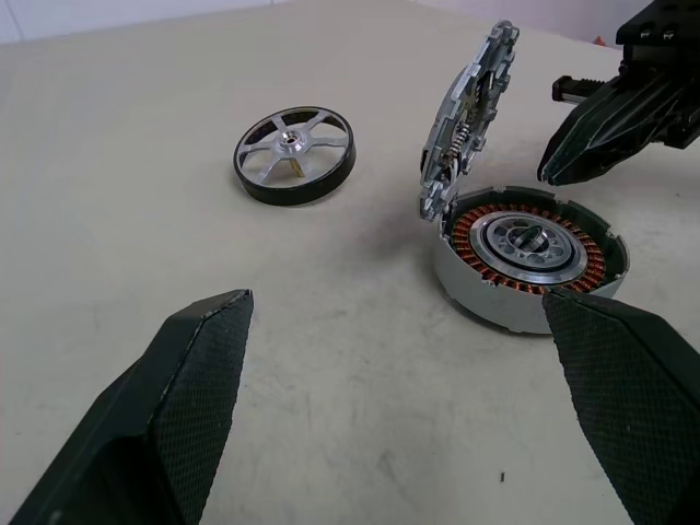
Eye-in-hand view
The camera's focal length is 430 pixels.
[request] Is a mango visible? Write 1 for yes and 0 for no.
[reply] 0
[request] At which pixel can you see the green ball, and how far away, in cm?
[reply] I can't tell, because I don't see any green ball.
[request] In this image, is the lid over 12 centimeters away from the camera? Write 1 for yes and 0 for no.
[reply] 1
